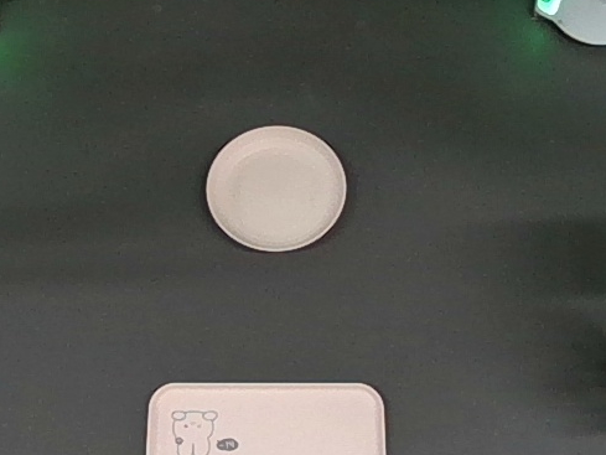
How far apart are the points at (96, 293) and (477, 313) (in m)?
0.522
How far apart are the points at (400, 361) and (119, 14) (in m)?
0.701
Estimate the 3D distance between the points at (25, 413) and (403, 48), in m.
0.772
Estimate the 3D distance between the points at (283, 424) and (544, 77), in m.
0.654
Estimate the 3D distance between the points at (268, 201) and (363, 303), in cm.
20.0
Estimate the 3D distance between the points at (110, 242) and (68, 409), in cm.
24.4
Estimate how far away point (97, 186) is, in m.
1.180
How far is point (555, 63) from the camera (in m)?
1.216
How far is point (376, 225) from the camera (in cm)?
113.9
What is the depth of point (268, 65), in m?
1.229
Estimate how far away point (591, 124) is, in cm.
117.9
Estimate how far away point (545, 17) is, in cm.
123.8
